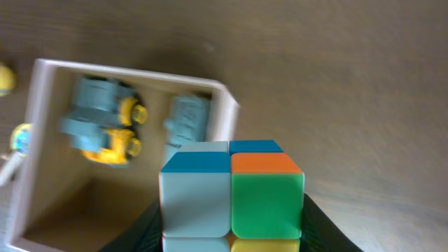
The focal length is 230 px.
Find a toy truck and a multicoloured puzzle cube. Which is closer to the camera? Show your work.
Toy truck: at (105, 117), depth ≈ 24.5 cm
Multicoloured puzzle cube: at (232, 184), depth ≈ 8.1 cm
Depths: 8.1 < 24.5
Closer: multicoloured puzzle cube
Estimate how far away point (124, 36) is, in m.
0.326
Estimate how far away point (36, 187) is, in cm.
23.7
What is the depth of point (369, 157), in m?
0.259
